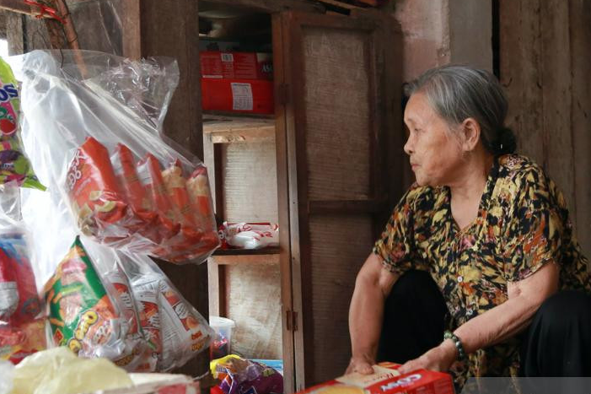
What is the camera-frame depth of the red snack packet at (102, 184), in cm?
234.0
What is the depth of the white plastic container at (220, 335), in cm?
368.6
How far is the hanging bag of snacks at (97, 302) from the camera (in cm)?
220.3
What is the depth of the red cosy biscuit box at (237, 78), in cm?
327.7
